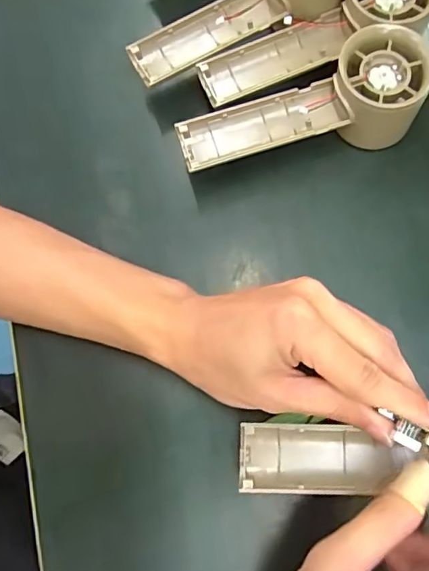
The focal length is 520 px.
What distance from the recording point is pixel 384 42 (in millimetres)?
296

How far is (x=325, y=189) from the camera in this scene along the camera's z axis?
1.084 feet

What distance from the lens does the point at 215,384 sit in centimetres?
26.3

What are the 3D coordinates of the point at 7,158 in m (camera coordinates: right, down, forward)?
(-0.128, -0.081, 0.334)

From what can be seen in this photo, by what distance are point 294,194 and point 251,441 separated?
15.8 cm

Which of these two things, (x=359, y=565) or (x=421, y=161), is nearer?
(x=359, y=565)

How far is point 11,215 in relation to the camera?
0.32 m

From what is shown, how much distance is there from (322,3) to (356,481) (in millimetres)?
290

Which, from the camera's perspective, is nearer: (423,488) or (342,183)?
(423,488)

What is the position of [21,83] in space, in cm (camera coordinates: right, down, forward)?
(-12.3, -13.3, 34.2)

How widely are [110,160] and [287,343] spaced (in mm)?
186

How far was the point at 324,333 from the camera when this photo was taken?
228mm

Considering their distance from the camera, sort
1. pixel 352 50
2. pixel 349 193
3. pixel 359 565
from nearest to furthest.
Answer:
pixel 359 565
pixel 352 50
pixel 349 193

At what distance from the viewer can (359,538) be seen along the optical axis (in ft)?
0.72

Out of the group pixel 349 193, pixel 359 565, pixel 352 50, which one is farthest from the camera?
pixel 349 193

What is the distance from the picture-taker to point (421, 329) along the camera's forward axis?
303 mm

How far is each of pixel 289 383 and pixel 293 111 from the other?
6.85 inches

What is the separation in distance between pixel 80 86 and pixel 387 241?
0.743 ft

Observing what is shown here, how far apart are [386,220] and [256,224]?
0.09m

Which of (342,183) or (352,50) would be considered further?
(342,183)

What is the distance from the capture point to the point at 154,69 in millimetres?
347

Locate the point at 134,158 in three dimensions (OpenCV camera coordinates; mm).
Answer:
(-52, -87, 350)

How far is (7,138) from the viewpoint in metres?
0.34
